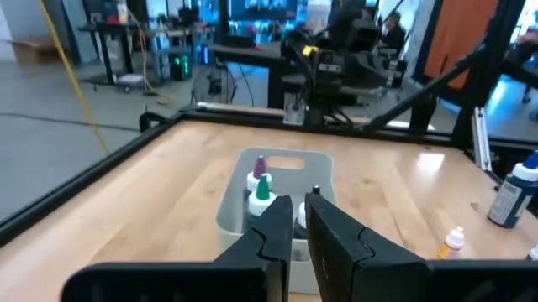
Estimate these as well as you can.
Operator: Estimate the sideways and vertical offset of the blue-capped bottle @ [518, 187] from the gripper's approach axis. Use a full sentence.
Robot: The sideways and vertical offset from the gripper's axis to the blue-capped bottle @ [518, 187] is 33.6 cm right and 11.8 cm down.
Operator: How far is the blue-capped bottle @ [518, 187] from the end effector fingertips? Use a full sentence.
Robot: The blue-capped bottle @ [518, 187] is located 43.2 cm from the end effector's fingertips.
